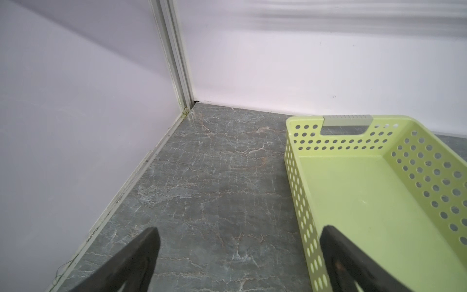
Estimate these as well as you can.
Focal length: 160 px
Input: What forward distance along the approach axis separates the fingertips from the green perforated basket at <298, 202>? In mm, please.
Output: Roughly 111mm.
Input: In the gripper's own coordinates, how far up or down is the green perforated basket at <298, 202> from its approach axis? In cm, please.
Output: Down by 9cm.
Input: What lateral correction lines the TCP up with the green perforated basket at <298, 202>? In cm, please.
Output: Right by 9cm.
